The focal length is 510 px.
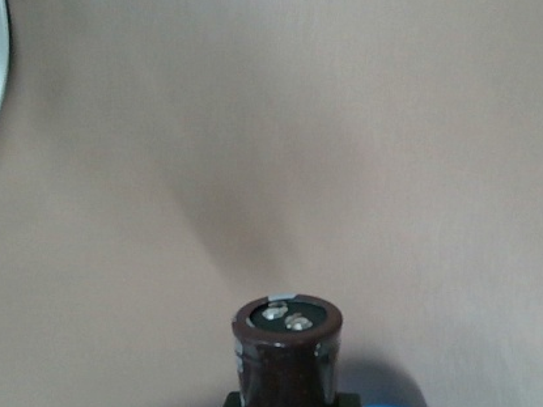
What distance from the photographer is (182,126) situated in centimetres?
24.1

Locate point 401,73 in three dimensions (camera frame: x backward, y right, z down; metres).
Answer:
(-0.223, 0.057, -0.057)

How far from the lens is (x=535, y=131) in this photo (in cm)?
21.7

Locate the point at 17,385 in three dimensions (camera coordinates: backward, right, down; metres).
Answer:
(-0.275, -0.134, 0.097)

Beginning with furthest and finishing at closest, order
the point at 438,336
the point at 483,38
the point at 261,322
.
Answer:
the point at 438,336 > the point at 483,38 > the point at 261,322

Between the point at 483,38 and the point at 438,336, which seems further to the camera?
the point at 438,336

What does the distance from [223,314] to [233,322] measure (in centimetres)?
11.9

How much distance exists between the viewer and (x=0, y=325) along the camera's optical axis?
0.889 ft

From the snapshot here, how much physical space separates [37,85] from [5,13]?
3.2 centimetres

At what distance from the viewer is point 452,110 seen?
22.2 centimetres

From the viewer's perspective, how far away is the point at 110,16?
23.9 centimetres

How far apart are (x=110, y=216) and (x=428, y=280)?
156mm

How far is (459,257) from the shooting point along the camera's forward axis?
0.756 ft

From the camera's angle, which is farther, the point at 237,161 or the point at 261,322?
the point at 237,161

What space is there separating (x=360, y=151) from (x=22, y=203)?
164mm

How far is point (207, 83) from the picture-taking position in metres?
0.237

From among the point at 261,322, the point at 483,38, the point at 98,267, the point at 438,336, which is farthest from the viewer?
the point at 98,267

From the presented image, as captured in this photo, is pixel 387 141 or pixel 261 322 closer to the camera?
pixel 261 322

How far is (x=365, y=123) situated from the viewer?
229 millimetres

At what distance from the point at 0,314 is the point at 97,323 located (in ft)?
0.167

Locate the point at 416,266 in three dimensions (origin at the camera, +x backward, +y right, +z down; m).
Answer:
(-0.234, 0.069, 0.030)

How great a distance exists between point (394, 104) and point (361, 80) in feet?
0.058

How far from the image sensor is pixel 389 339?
0.241 meters
